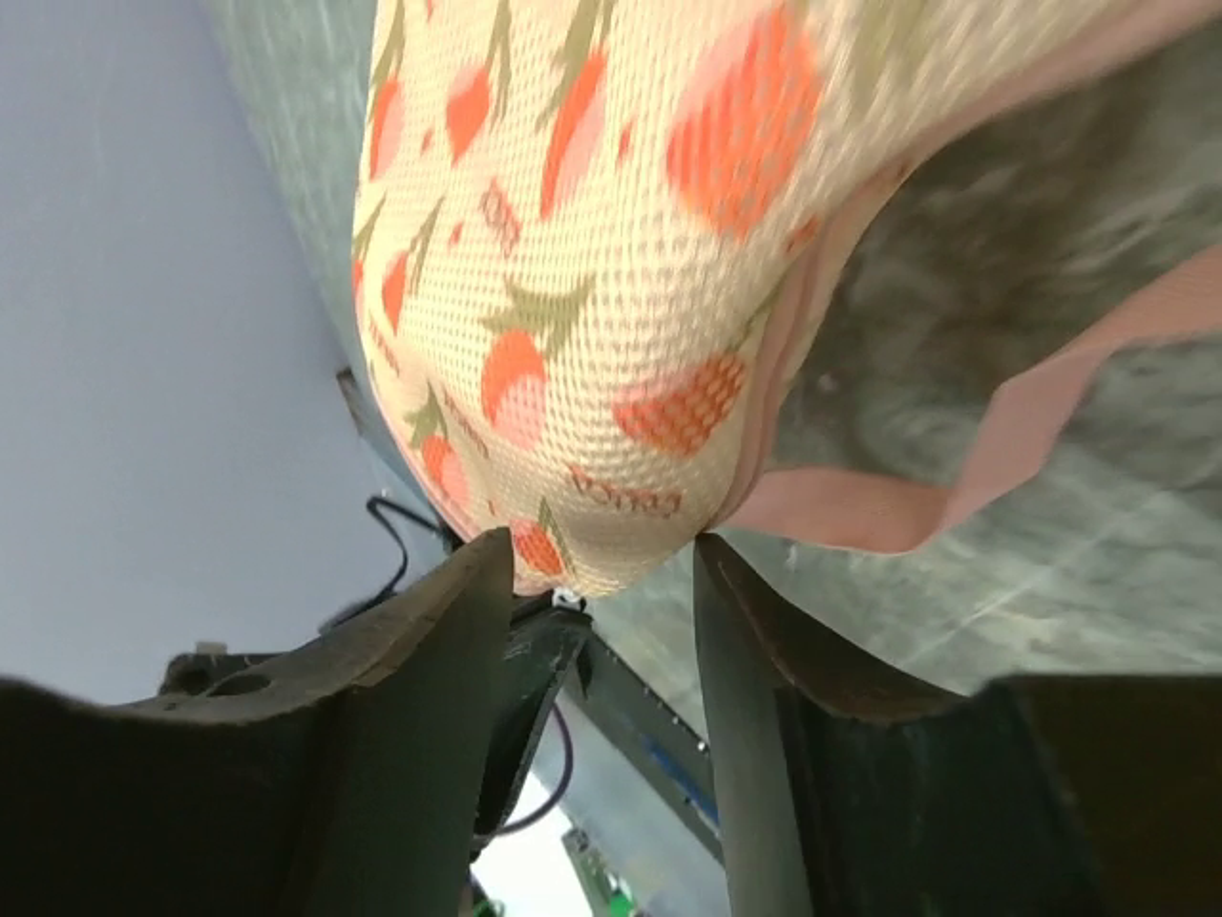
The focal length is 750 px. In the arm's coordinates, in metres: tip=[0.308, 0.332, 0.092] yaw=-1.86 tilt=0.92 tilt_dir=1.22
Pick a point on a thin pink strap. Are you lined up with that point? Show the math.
Thin pink strap: at (833, 507)
Where the gripper would land if it went straight down: (603, 545)
Error right in the picture ≈ 0.008 m
Error up in the picture ≈ -0.030 m (as if seen from straight overhead; perspective puts the point's pixel above the landing spot)
Picture right, in the arm's axes = (cos(yaw), sin(yaw)) = (cos(-1.86), sin(-1.86)) = (-0.285, -0.958)
Picture up, in the arm's axes = (-sin(yaw), cos(yaw)) = (0.958, -0.285)
Move = error right × picture right + error up × picture up = 0.008 × (-0.285, -0.958) + (-0.030) × (0.958, -0.285) = (-0.031, 0.001) m
Target = tip + move = (0.308, 0.332) + (-0.031, 0.001) = (0.277, 0.333) m
Distance to move = √((-0.031)² + 0.001²) = 0.031 m
Lined up (within 0.02 m)? 0.031 ≥ 0.02, so no
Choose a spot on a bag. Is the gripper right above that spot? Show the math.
Bag: at (617, 195)
Where the gripper would land if it went straight down: (603, 545)
Error right in the picture ≈ -0.011 m
Error up in the picture ≈ 0.066 m
Picture right, in the arm's axes = (cos(yaw), sin(yaw)) = (cos(-1.86), sin(-1.86)) = (-0.285, -0.958)
Picture up, in the arm's axes = (-sin(yaw), cos(yaw)) = (0.958, -0.285)
Move = error right × picture right + error up × picture up = -0.011 × (-0.285, -0.958) + 0.066 × (0.958, -0.285) = (0.066, -0.008) m
Target = tip + move = (0.308, 0.332) + (0.066, -0.008) = (0.374, 0.324) m
Distance to move = √(0.066² + (-0.008)²) = 0.066 m
Lined up (within 0.02 m)? 0.066 ≥ 0.02, so no
